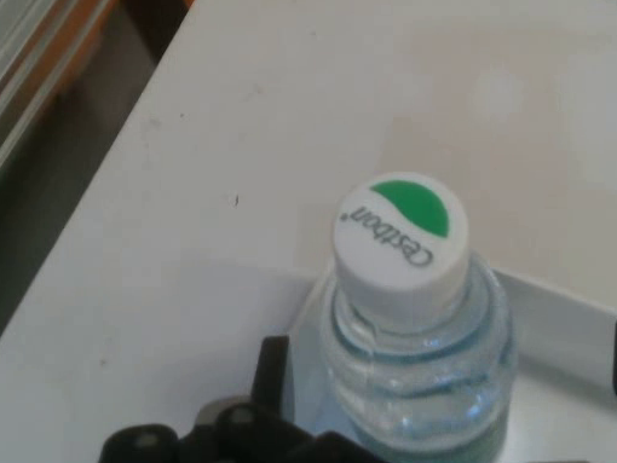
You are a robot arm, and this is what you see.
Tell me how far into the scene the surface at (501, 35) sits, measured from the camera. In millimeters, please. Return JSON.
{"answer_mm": 424}
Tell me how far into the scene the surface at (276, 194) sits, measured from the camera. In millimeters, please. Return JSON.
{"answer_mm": 397}
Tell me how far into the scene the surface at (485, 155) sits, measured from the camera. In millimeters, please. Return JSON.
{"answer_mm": 389}
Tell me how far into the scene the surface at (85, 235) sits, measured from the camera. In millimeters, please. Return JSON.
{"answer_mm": 403}
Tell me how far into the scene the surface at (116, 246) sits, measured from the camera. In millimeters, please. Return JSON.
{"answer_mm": 397}
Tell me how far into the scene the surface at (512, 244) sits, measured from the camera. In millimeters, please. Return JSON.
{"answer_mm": 363}
